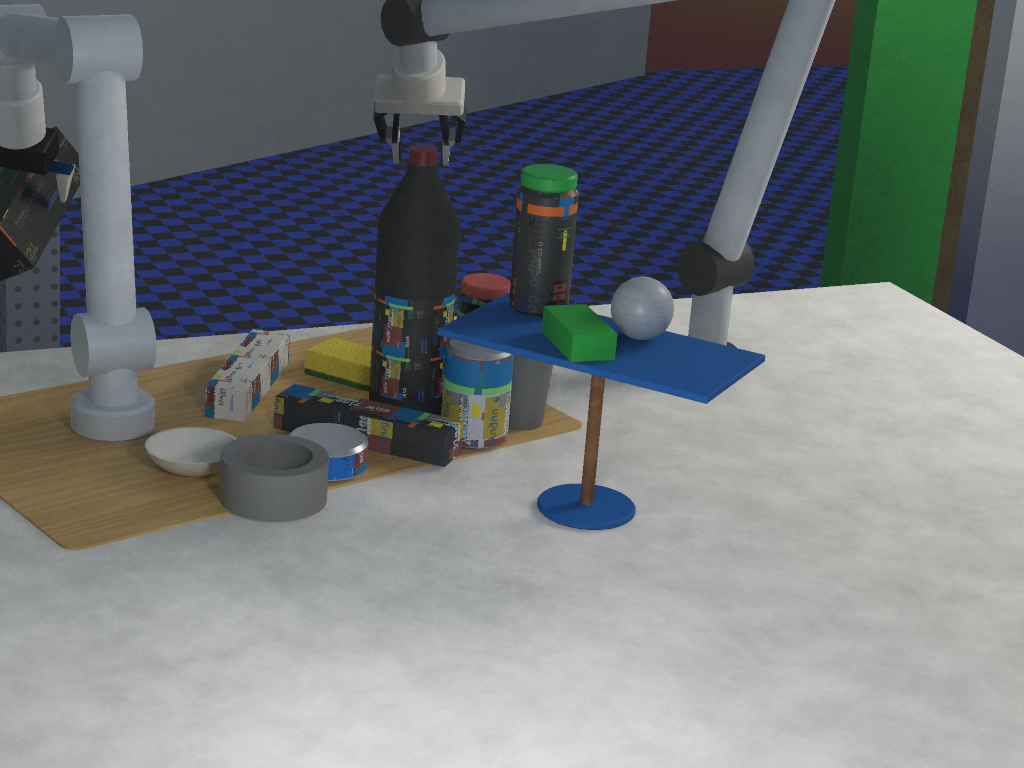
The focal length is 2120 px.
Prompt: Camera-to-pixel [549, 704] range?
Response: 1.79 metres

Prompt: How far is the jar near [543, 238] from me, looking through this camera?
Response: 2.12 metres

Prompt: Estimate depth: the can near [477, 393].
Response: 2.26 metres

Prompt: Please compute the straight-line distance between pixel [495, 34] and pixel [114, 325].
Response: 4.69 metres

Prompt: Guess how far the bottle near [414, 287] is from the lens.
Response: 2.25 metres

